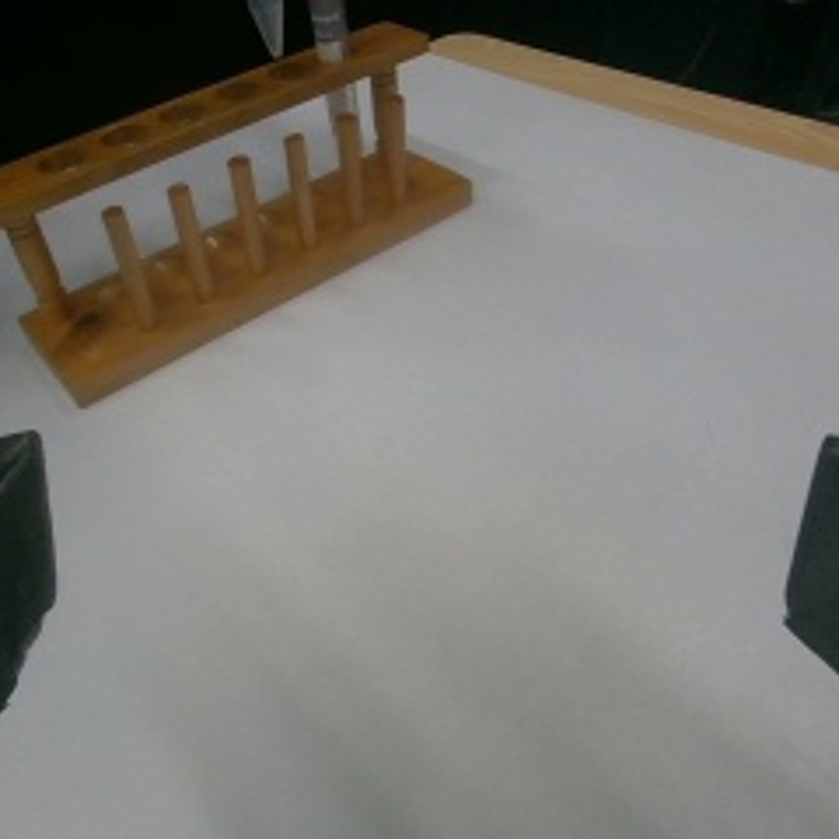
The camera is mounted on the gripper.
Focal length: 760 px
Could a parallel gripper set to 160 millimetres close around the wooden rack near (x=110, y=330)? yes
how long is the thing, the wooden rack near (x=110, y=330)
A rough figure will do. 208 millimetres
